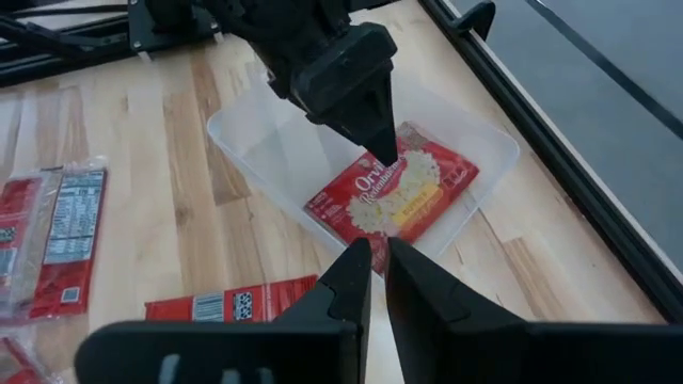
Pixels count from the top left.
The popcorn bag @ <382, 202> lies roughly 8.2 inches from the fingertips.
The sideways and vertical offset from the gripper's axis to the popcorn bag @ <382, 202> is 1.0 inches right and 2.4 inches down.
